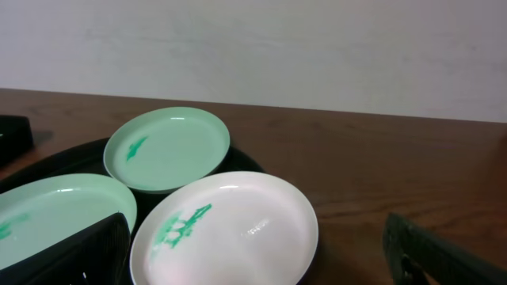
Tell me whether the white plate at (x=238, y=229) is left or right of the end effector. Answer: left
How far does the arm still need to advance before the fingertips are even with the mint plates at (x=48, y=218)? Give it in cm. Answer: 16.0 centimeters
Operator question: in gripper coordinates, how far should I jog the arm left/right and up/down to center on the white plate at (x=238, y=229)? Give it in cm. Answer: left: 1.5 centimeters, down: 13.3 centimeters
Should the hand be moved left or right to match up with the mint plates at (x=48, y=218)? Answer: left
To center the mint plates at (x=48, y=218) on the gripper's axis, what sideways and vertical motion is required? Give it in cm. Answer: left: 23.8 centimeters, down: 13.4 centimeters
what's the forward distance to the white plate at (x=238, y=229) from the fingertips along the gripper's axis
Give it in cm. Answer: 14.3 centimeters
